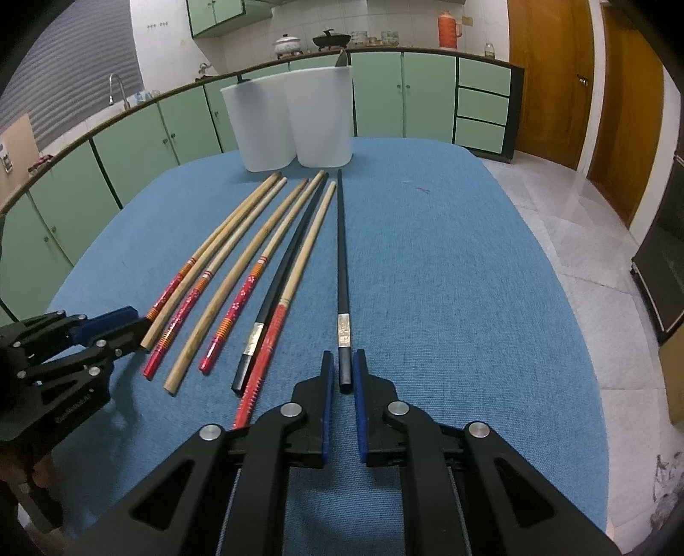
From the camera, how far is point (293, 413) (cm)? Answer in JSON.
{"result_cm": 7.4}
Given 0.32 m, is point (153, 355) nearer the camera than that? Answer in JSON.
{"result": true}
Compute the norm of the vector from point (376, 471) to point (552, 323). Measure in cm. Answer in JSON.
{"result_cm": 13.7}
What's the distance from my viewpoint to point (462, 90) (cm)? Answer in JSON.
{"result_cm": 124.2}
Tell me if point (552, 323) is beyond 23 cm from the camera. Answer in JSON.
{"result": false}
